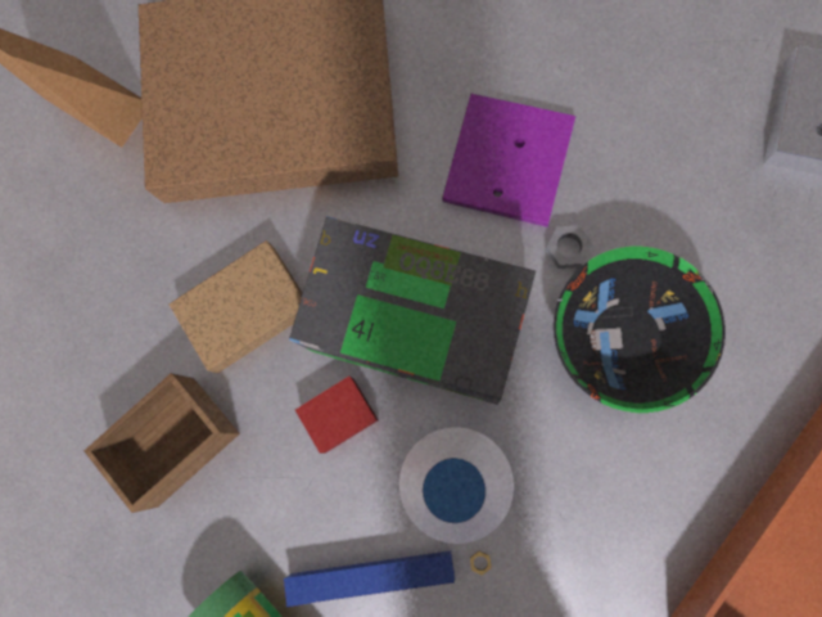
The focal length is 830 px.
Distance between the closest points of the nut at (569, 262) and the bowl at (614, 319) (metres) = 0.020
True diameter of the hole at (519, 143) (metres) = 0.007
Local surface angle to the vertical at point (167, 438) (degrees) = 90
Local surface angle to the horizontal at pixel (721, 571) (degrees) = 90
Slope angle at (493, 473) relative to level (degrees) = 62
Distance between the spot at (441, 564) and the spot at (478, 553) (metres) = 0.028
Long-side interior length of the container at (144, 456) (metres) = 0.068
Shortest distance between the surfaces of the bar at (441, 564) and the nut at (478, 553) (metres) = 0.011
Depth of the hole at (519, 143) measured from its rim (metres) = 0.009
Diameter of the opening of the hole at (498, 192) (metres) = 0.007
